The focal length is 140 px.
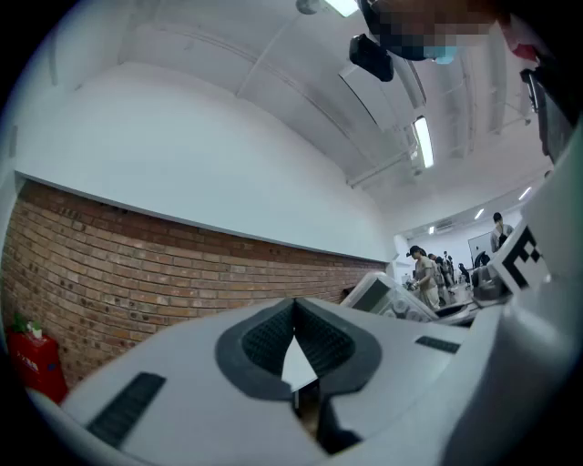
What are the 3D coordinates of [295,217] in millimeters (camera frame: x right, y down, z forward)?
(32, -130, 1191)

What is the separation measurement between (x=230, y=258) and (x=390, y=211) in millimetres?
3941

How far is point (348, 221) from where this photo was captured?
6.093 ft

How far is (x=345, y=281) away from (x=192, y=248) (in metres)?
1.690

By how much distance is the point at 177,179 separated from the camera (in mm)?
642

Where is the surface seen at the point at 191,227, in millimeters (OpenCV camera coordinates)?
(-641, -31, 768)

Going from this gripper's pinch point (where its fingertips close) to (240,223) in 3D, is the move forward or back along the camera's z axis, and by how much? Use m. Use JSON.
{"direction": "forward", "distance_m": 0.744}

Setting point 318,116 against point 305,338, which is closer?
point 305,338

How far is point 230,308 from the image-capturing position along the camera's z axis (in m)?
0.781

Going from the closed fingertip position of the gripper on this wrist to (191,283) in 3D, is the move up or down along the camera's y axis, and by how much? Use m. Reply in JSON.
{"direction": "down", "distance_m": 0.248}

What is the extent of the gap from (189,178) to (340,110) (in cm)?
197.4

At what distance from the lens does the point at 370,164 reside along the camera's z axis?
2.262 meters

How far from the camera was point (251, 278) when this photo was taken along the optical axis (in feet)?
3.073

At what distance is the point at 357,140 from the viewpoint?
1839 millimetres

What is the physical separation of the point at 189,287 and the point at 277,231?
69.0 cm

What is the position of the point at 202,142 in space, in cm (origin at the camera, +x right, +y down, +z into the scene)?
(-65.0, -66.1, 79.1)

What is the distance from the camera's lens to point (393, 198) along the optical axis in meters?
3.187

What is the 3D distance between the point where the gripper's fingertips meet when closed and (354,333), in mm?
62

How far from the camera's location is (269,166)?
1.157 metres

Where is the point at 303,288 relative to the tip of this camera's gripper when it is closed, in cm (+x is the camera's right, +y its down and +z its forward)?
(10.1, 46.3, 109.5)

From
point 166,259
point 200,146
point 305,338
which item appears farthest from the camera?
point 200,146

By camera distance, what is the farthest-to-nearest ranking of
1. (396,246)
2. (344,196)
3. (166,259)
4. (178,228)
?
1. (396,246)
2. (344,196)
3. (178,228)
4. (166,259)

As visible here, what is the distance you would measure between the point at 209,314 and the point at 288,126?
220.1cm

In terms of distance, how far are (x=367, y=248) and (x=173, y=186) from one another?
8.094ft

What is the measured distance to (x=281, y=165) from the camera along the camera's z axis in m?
1.265

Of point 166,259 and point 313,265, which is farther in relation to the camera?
point 313,265
